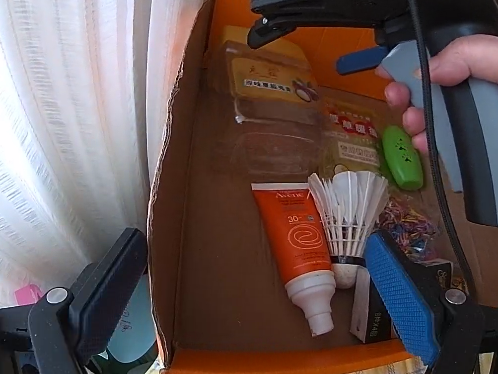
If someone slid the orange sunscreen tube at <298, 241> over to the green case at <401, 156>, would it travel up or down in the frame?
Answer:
up
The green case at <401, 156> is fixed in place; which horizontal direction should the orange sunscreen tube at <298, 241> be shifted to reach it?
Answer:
right
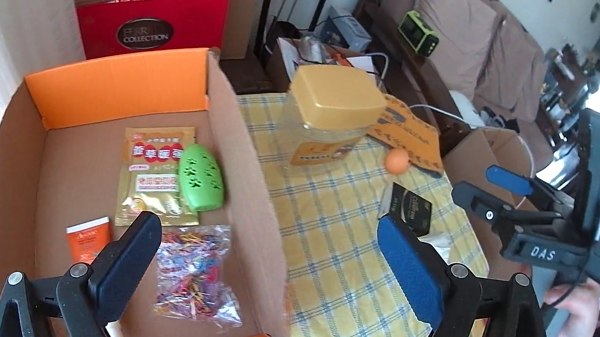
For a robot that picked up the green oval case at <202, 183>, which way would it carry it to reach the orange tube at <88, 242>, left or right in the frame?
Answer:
left
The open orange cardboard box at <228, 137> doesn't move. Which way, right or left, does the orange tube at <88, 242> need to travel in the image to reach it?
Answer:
right
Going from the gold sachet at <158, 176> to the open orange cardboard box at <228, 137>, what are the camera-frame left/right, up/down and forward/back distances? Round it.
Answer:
right: 8 centimetres, up: 4 centimetres, back: 1 centimetre
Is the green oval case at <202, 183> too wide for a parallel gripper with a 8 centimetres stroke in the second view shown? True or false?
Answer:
false
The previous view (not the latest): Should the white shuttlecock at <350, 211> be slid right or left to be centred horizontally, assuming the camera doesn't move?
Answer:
left
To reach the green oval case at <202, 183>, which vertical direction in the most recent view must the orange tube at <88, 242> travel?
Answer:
up
